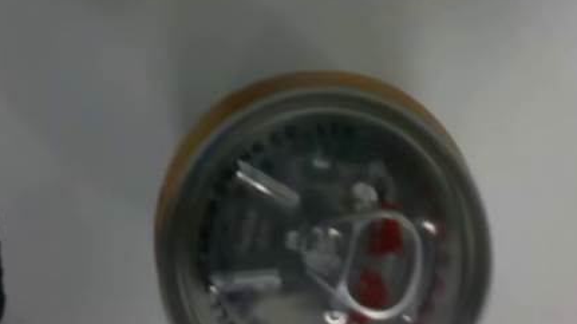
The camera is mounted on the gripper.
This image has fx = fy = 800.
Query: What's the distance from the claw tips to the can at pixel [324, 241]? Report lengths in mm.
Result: 26 mm.
